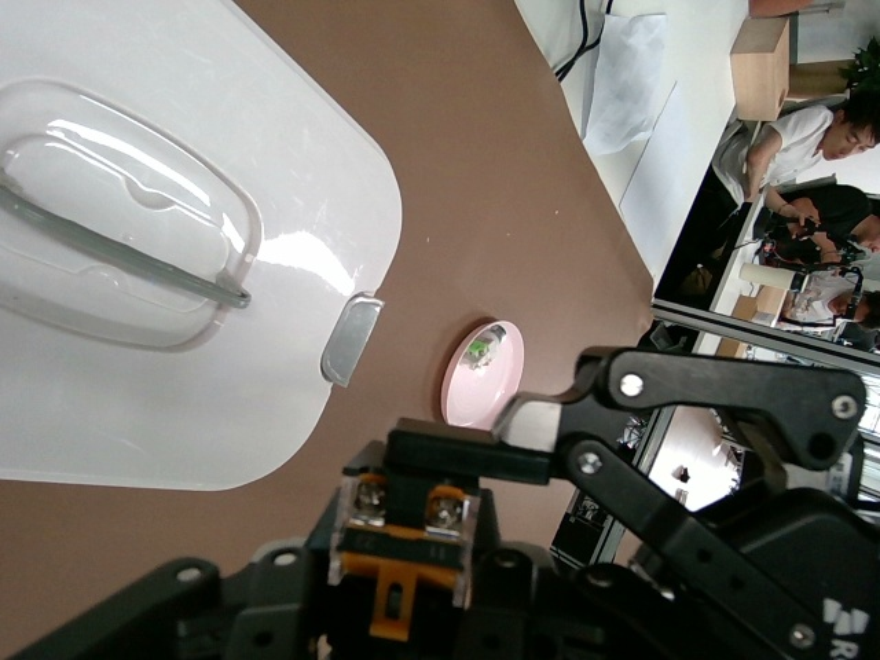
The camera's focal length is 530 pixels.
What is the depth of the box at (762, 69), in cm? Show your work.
Actual size ≈ 13.8 cm
Opposite edges: (732, 69), (788, 69)
Apparent size = 788 - 732 = 56 px
Depth = focal length * actual size / apparent size = 530 * 13.8 / 56 = 130.6 cm
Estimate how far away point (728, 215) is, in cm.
211.0
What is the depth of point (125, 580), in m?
0.450
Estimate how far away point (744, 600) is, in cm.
10.6
